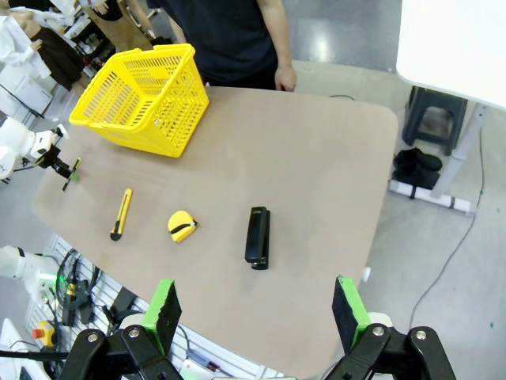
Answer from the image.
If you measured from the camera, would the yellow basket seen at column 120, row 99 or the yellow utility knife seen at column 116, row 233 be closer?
The nearer one is the yellow utility knife.
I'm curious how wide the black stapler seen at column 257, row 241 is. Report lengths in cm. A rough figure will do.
4 cm
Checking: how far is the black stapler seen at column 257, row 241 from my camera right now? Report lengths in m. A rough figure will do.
It's roughly 0.52 m from the lens.
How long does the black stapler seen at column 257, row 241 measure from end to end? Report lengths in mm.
Probably 120 mm.
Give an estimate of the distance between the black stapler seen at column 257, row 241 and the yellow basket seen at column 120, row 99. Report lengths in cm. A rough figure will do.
64 cm or so.
